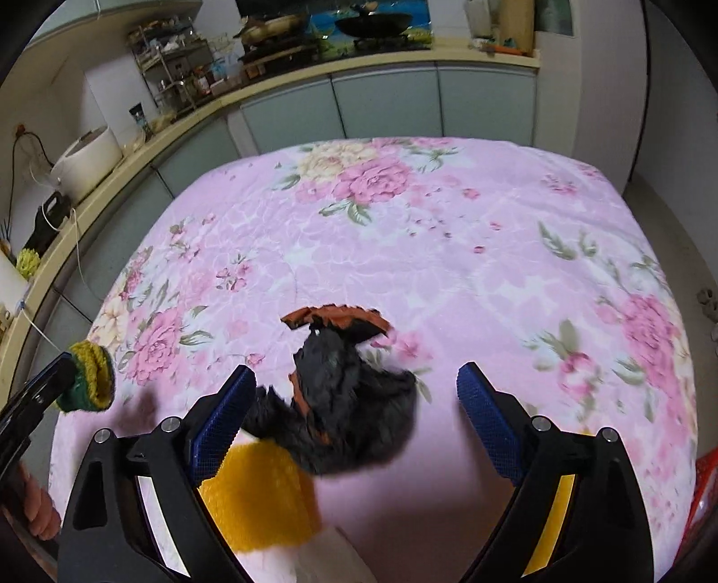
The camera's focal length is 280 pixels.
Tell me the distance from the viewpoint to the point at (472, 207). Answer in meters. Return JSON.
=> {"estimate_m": 0.221}
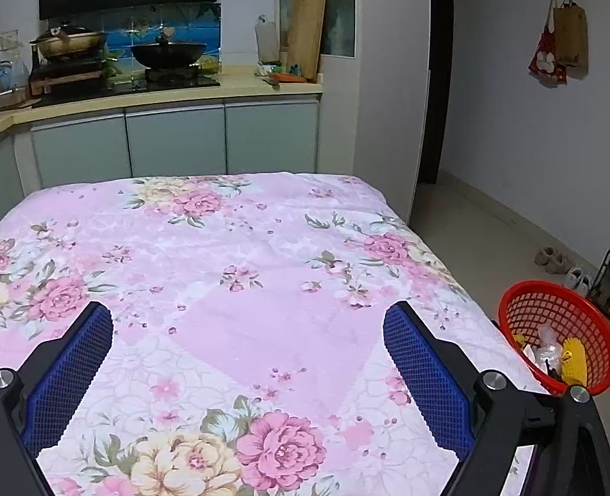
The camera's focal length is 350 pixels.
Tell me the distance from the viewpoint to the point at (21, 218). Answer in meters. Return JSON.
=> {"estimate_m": 0.433}
